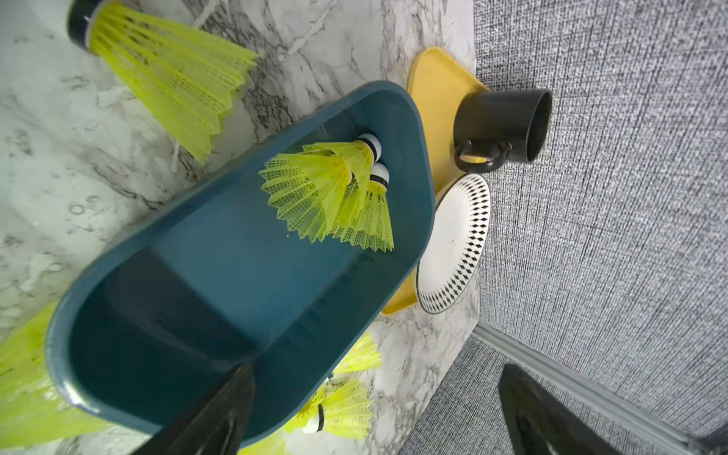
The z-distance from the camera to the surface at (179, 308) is 17.3 centimetres.
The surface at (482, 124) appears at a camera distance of 32.3 centimetres.
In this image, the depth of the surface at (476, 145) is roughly 33.6 centimetres.
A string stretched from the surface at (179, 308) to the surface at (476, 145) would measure 35.2 centimetres.
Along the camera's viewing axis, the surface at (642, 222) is 36.8 centimetres out.
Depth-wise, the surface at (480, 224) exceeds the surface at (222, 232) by 25.8 centimetres.
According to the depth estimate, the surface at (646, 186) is 34.5 centimetres from the camera.
